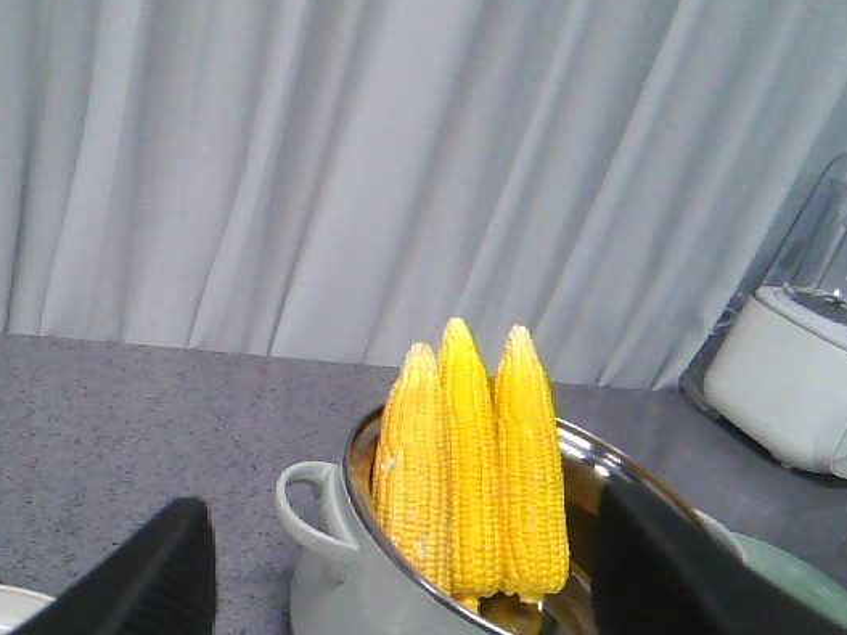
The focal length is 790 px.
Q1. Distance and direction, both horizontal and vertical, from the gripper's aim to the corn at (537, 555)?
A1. Right: 3.5 inches; down: 9.2 inches.

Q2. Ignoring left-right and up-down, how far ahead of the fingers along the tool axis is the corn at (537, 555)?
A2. Roughly 12.2 inches.

